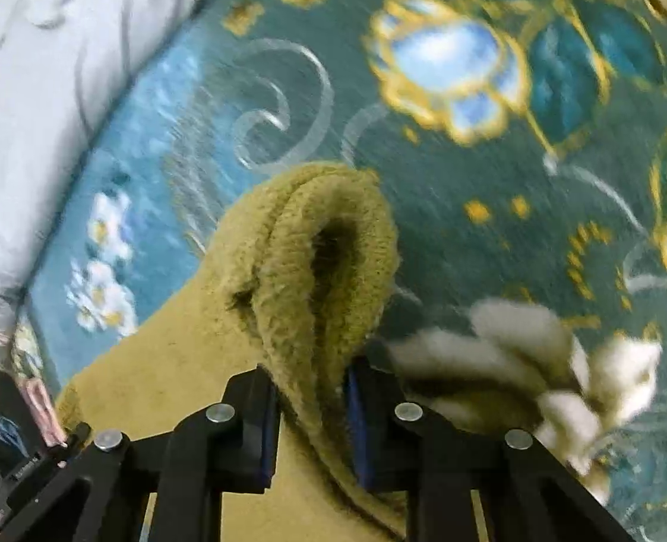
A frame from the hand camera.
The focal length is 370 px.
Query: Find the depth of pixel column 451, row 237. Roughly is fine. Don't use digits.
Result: sixteen centimetres
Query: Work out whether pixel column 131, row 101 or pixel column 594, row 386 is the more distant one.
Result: pixel column 131, row 101
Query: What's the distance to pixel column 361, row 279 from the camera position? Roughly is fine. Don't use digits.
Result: eleven centimetres
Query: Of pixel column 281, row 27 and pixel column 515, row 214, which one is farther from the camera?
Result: pixel column 281, row 27
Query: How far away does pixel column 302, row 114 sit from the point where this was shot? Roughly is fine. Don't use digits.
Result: eighteen centimetres
